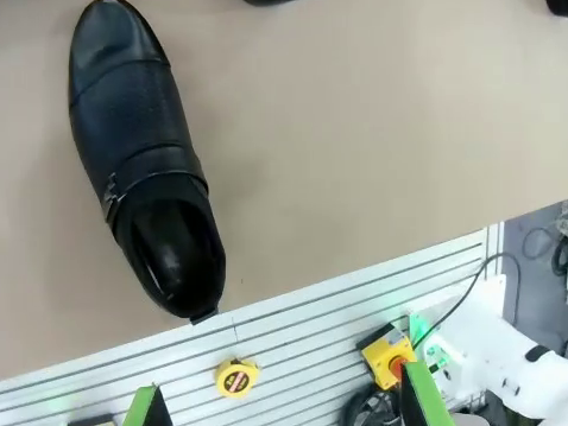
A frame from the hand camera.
1. Which is the shorter object by length in real life, the small yellow tape measure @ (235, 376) or the shoe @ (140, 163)?
small yellow tape measure
2. Imagine someone sliding the shoe over to the small yellow tape measure. Right or left, in the image?
right
3. Going by the picture alone, is the small yellow tape measure up or down from the shoe? One word.
down
4. The small yellow tape measure stays put while the shoe is moved to it. Is that move closer to the camera or farther from the camera?
farther
